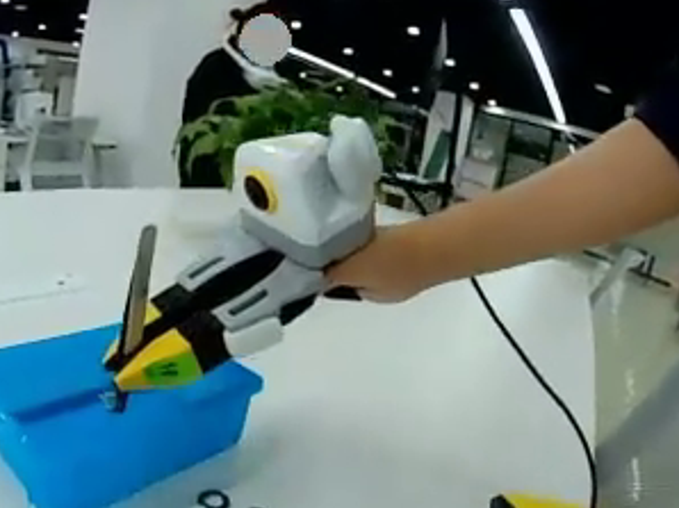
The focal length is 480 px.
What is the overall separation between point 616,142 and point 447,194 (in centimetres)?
202.7

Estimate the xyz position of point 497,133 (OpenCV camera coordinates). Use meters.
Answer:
(2.030, -1.492, 5.683)

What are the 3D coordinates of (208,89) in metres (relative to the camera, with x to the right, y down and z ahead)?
(-0.470, -0.629, 1.701)

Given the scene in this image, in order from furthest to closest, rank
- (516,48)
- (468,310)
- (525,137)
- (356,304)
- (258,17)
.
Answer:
1. (525,137)
2. (516,48)
3. (258,17)
4. (468,310)
5. (356,304)

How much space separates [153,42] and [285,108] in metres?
2.638

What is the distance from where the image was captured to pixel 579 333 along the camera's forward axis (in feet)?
2.719

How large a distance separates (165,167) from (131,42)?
97.7cm

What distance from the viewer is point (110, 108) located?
3085mm

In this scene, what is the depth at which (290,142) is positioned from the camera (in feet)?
0.889

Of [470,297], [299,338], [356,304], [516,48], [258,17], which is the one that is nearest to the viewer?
[299,338]

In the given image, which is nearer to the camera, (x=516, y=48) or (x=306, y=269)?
(x=306, y=269)

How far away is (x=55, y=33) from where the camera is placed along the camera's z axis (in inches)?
190.19

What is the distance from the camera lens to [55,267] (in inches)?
21.32

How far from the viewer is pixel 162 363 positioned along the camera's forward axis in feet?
0.795

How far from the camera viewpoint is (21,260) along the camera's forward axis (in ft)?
1.752

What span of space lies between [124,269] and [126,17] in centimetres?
324.2

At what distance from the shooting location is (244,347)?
260mm

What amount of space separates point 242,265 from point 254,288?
3.1 centimetres

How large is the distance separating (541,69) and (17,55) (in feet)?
20.550

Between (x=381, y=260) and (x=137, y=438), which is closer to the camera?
(x=137, y=438)

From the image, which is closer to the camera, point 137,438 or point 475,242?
point 137,438

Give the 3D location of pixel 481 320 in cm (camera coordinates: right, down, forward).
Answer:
(23.6, 10.3, 76.1)

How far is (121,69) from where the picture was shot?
9.909 ft
